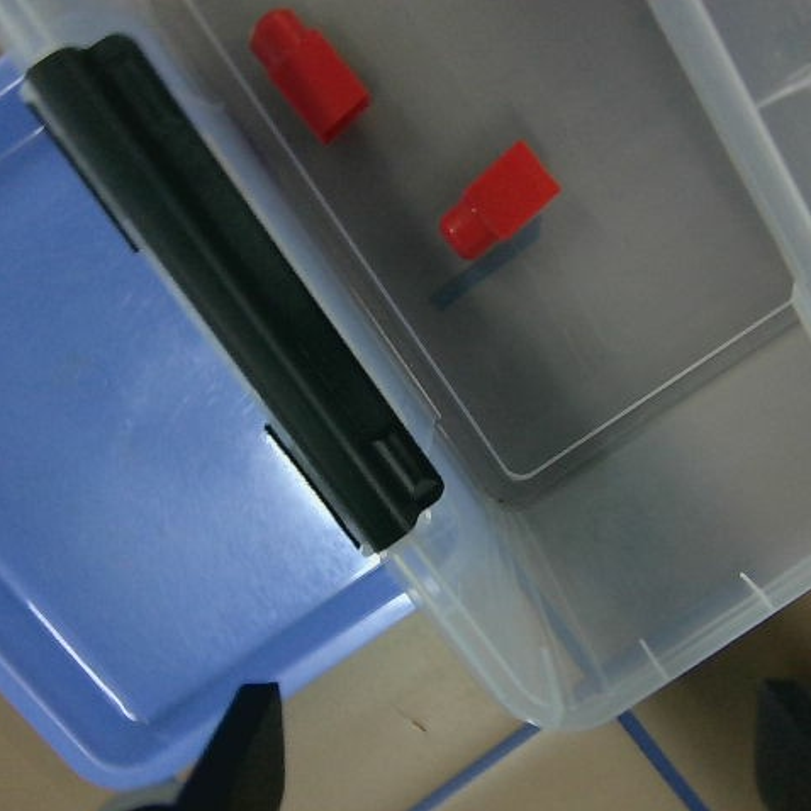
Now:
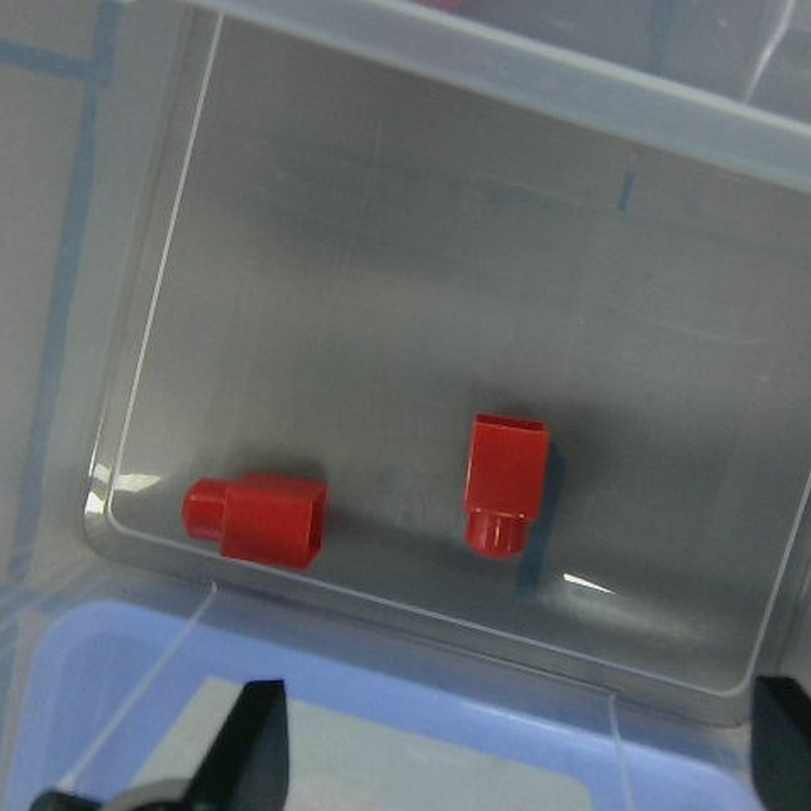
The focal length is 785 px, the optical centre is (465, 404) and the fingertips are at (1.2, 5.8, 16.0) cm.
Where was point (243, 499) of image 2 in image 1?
[312, 53]
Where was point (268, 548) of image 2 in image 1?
[308, 98]
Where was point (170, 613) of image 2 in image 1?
[188, 86]
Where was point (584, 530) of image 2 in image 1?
[513, 291]
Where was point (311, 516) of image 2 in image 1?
[349, 107]
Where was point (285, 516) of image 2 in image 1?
[337, 87]
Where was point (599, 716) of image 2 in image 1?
[421, 426]
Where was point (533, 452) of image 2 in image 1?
[540, 193]
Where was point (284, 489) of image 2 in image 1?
[343, 73]
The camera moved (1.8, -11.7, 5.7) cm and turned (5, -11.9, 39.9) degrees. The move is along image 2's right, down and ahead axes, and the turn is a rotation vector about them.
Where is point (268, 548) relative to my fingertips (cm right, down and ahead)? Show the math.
Match in image 1: (308, 98)
Lens distortion: small
With the camera's turn undone = (308, 98) rotated by (-5, 11.9, -39.9) degrees = (336, 287)
Shift in y = 287 − 548 = -261 px
Pixels from centre = 287 − 404 = -117 px
Depth = (focal length × move down − pixels from centre × move ahead) ÷ shift = (785 × (-11.7) − (-117) × 5.7) ÷ (-261) = (-9184.5 − (-666.9)) ÷ (-261) = -8517.6 ÷ (-261) = 32.6 cm
Right of the camera = (x − centre x) × depth ÷ focal length = (268 − 465) × 32.6 ÷ 785 = -8.2 cm
Down from the camera = (y − centre y) × depth ÷ focal length = (548 − 404) × 32.6 ÷ 785 = 6.0 cm
From the fingertips = (right, down, depth) − fingertips = (-8.2, 6.0, 32.6) − (1.2, 5.8, 16.0) = (-9.4, 0.2, 16.6) cm
Is that point where the fingertips would close? no
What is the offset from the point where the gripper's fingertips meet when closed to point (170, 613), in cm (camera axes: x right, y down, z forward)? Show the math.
Match in image 1: (188, 86)
Lens distortion: small
With the camera's turn undone = (188, 86) rotated by (-5, 11.9, -39.9) degrees = (250, 352)
Shift in y = 352 − 613 = -261 px
Pixels from centre = 352 − 404 = -52 px
Depth = (focal length × move down − pixels from centre × move ahead) ÷ shift = (785 × (-11.7) − (-52) × 5.7) ÷ (-261) = (-9184.5 − (-296.4)) ÷ (-261) = -8888.1 ÷ (-261) = 34.1 cm
Right of the camera = (x − centre x) × depth ÷ focal length = (170 − 465) × 34.1 ÷ 785 = -12.8 cm
Down from the camera = (y − centre y) × depth ÷ focal length = (613 − 404) × 34.1 ÷ 785 = 9.1 cm
From the fingertips = (right, down, depth) − fingertips = (-12.8, 9.1, 34.1) − (1.2, 5.8, 16.0) = (-14.0, 3.3, 18.1) cm
Is that point where the fingertips would close? no
